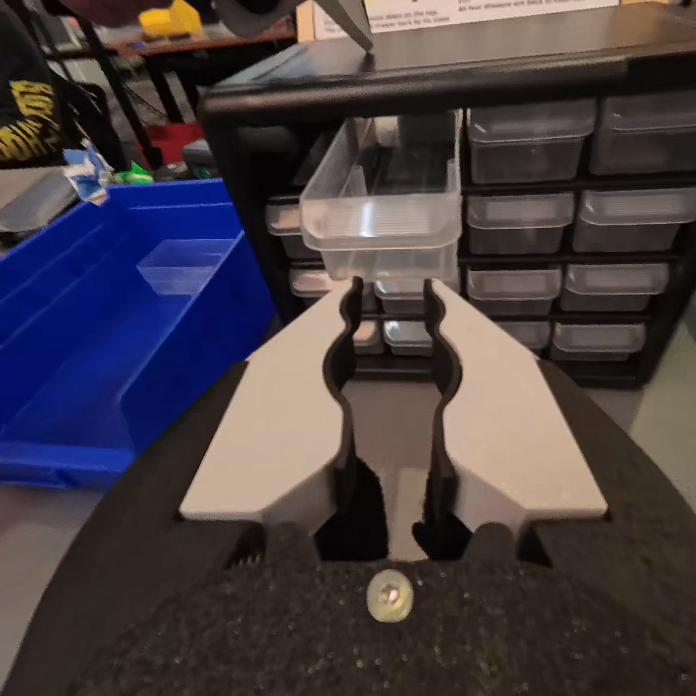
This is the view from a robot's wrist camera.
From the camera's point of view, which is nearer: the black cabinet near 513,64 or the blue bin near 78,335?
The black cabinet is in front.
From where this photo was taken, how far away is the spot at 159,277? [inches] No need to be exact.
18 inches.
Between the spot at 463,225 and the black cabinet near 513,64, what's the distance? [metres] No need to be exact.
The distance is about 0.08 metres.
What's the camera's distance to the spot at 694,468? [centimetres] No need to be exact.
It's roughly 23 centimetres from the lens.
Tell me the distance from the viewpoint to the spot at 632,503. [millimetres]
Somewhere near 60 millimetres.
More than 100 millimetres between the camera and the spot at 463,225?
Yes.
